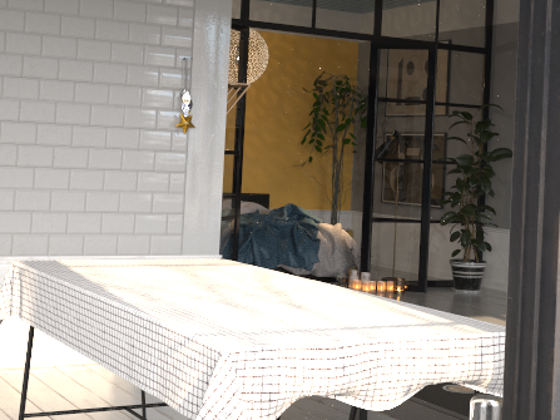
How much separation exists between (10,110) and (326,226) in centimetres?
526

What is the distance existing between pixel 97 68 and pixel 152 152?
569 mm

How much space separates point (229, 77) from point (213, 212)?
2950 mm

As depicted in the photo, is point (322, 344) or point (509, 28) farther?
point (509, 28)

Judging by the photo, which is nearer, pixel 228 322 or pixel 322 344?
pixel 322 344

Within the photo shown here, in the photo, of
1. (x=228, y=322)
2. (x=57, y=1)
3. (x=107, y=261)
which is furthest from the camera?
(x=57, y=1)

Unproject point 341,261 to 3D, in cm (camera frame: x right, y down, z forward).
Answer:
(59, 49, 1068)

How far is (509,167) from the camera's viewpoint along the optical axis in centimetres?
1063

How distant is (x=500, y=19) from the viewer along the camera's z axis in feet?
35.4

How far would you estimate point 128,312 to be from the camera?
9.63ft

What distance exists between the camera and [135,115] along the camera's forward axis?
6.42m

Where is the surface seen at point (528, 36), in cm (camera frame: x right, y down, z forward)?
(23, -16, 101)

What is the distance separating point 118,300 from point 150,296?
13 centimetres

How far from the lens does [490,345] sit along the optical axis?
269 centimetres

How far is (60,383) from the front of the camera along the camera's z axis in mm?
5856

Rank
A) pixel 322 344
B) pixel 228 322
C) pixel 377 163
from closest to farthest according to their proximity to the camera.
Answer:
pixel 322 344
pixel 228 322
pixel 377 163

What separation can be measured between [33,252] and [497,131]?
230 inches

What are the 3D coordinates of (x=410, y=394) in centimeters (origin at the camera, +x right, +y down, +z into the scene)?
(31, 43, 263)

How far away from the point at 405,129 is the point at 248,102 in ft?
9.61

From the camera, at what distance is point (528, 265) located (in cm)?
101

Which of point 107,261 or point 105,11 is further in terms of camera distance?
point 105,11

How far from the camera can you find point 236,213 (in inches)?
384

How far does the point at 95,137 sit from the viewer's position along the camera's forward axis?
633 cm
